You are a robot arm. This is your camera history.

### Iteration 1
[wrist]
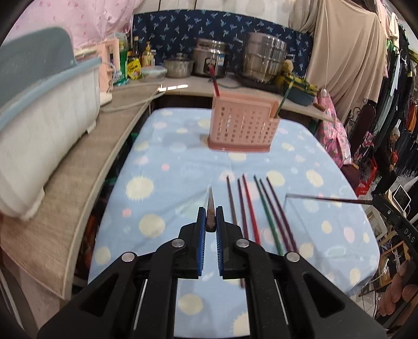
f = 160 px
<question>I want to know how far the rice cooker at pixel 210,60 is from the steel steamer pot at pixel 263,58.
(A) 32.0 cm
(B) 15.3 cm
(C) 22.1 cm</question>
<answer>A</answer>
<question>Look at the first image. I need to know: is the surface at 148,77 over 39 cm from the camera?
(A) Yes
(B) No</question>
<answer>A</answer>
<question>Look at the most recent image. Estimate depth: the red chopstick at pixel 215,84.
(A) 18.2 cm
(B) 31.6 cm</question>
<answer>B</answer>

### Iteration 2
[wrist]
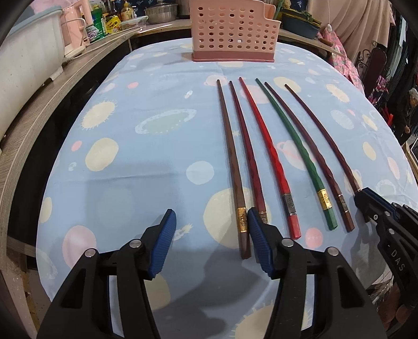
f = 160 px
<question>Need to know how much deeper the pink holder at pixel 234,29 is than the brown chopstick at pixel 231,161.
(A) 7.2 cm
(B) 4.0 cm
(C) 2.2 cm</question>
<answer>A</answer>
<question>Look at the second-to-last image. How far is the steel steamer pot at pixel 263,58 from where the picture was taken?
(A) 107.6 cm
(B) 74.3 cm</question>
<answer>B</answer>
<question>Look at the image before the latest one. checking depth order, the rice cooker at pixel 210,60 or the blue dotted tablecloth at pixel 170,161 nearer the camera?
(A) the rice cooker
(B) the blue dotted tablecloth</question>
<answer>B</answer>
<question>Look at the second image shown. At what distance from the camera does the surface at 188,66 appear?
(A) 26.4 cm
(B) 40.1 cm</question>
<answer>A</answer>
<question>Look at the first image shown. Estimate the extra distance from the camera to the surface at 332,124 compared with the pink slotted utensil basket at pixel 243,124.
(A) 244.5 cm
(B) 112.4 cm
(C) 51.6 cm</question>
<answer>C</answer>
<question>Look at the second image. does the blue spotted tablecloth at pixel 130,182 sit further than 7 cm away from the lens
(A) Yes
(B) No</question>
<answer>A</answer>
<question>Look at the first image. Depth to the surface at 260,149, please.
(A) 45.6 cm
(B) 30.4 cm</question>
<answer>A</answer>
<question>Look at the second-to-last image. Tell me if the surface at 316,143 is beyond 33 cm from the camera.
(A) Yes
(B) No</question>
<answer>A</answer>
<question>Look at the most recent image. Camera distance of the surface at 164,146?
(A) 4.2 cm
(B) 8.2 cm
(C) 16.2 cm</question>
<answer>C</answer>
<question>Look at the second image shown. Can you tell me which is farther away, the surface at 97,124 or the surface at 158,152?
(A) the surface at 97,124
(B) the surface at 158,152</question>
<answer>A</answer>
